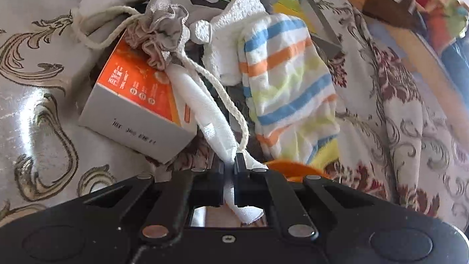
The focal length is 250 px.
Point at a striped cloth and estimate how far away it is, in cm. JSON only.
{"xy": [289, 90], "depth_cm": 22.6}
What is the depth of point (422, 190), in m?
0.31
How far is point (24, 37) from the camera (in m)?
0.15
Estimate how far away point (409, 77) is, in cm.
41.1
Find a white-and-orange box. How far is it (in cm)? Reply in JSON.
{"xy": [132, 105], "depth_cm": 14.6}
